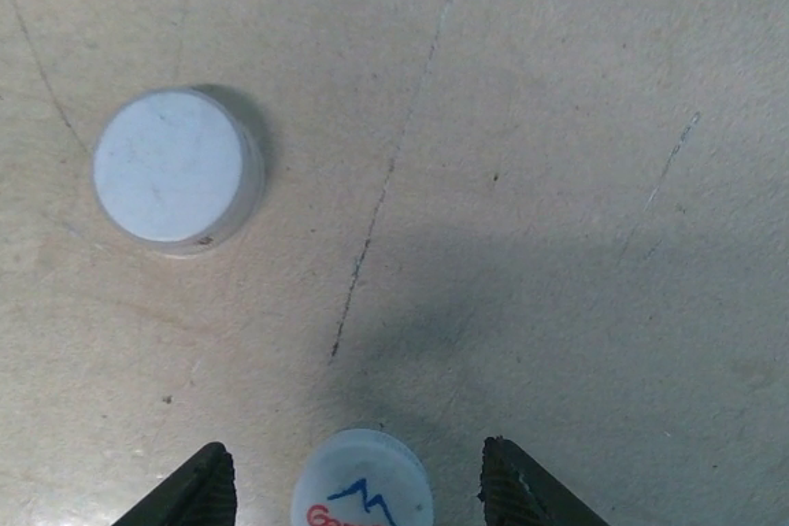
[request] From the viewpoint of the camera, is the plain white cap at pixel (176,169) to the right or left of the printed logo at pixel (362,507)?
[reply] left
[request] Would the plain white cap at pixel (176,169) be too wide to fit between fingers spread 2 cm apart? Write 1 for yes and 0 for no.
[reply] 1
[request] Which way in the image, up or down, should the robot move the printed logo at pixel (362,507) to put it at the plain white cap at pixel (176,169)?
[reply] up
